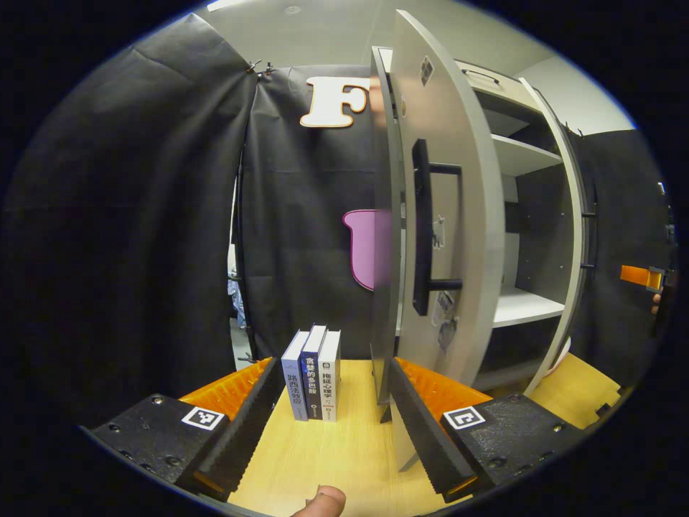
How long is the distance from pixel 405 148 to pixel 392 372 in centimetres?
34.2

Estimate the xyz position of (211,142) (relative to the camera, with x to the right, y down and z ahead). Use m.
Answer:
(-0.377, -0.383, 0.500)

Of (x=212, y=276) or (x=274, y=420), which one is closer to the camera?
(x=274, y=420)

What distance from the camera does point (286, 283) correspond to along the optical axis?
2.304ft

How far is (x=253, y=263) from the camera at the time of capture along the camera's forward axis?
67.1 cm

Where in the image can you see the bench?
(336, 459)

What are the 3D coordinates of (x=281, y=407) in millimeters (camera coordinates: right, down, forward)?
(-166, 460, 484)

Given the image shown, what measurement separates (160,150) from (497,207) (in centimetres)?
62.8

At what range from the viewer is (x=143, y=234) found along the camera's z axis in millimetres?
362

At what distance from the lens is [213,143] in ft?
1.666

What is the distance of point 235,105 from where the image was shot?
529mm

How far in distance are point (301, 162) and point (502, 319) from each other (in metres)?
0.725

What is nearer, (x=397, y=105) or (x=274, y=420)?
(x=397, y=105)

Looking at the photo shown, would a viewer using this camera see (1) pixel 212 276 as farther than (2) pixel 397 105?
Yes

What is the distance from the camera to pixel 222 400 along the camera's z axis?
0.077 m

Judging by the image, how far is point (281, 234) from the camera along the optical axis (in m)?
0.685

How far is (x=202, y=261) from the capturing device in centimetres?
53.2

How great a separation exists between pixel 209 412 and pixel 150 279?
51.3cm
